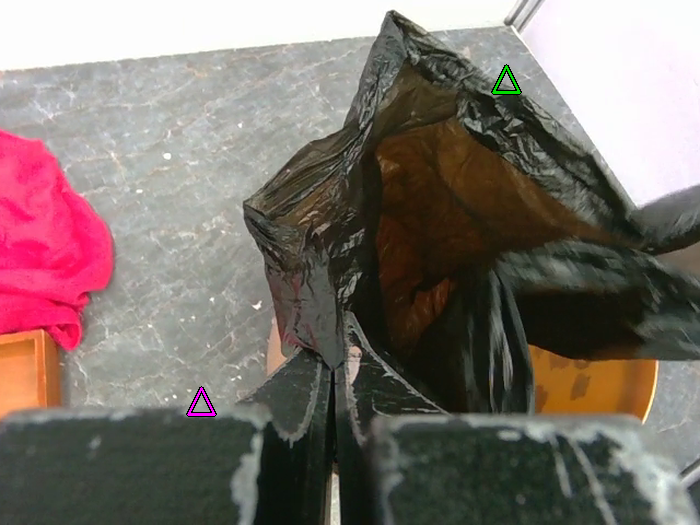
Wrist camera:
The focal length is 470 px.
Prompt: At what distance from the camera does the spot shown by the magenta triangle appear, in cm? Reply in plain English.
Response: It's roughly 43.4 centimetres from the lens.

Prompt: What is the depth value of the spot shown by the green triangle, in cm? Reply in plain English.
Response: 76.2 centimetres, roughly.

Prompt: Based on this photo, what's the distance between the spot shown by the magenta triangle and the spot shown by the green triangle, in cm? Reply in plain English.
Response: roughly 66.3 centimetres

